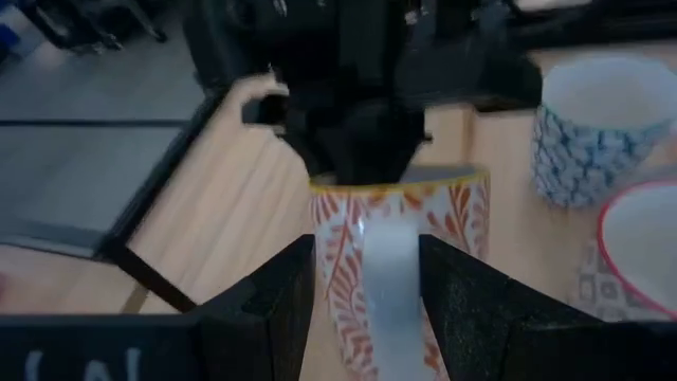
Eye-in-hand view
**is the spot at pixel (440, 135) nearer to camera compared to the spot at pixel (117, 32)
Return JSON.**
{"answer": true}

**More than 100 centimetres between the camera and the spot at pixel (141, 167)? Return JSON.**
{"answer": true}

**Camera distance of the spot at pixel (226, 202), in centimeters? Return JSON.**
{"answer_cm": 42.0}

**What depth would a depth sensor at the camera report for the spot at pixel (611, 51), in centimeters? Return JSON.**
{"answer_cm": 40.6}

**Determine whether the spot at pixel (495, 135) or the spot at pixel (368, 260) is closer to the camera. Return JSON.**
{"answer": "spot at pixel (368, 260)"}

